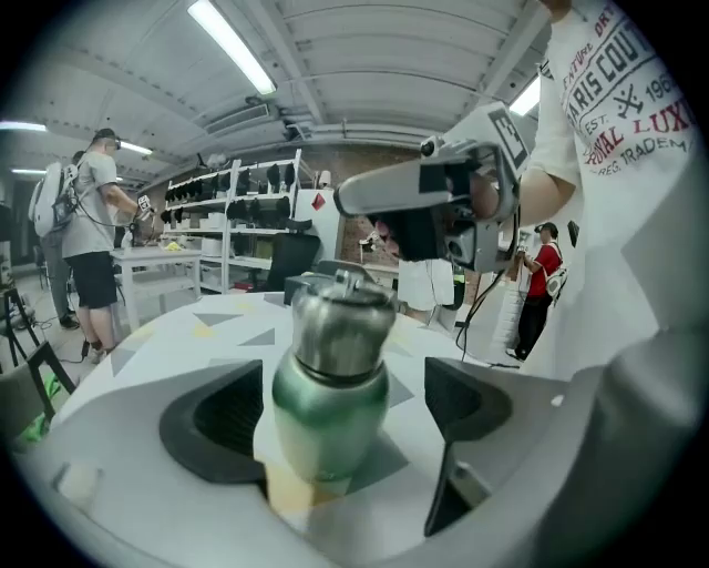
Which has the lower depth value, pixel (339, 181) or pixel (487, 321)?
Pixel (487, 321)
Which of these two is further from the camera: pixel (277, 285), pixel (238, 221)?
Pixel (238, 221)
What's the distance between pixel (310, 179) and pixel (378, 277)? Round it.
~1.8 meters
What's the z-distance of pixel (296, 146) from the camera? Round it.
~2.3 meters
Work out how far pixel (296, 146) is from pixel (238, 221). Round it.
~1.6 meters
